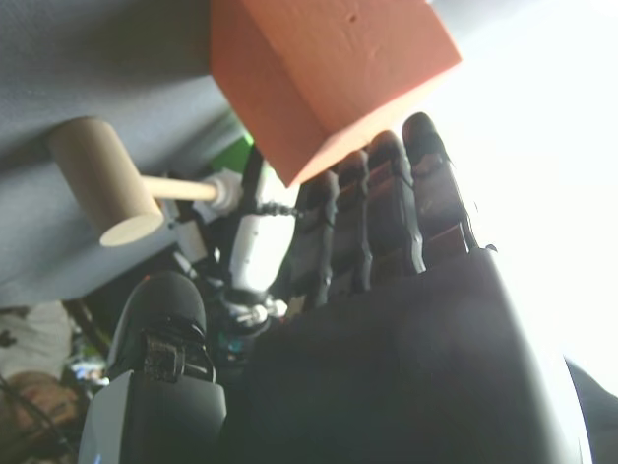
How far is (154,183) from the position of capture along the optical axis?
253 millimetres

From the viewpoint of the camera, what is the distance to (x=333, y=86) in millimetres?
166

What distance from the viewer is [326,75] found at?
0.166 metres

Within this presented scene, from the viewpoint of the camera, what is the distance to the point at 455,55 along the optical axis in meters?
0.189

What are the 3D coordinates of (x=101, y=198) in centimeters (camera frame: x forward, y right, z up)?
(19.8, -12.1, 1.9)

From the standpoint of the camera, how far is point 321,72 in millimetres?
166

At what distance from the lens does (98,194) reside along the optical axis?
198 millimetres

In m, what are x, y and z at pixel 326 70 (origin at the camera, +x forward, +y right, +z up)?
(0.167, 0.009, 0.081)

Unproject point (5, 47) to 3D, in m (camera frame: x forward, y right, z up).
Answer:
(0.145, -0.130, 0.079)

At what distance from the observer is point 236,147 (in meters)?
0.421

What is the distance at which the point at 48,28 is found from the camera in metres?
0.150

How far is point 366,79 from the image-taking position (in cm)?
17.2
